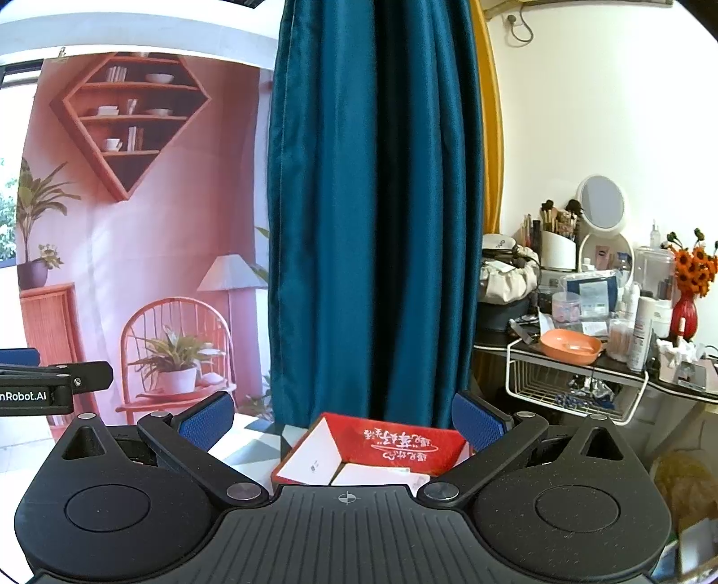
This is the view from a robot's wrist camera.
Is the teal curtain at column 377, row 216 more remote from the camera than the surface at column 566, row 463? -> Yes.
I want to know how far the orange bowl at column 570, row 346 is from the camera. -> 605 mm.
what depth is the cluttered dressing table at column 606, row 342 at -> 614 mm.
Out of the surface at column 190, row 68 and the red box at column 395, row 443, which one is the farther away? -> The surface at column 190, row 68.
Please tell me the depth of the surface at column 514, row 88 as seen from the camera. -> 956 mm.
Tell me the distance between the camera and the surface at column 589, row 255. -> 877 mm.
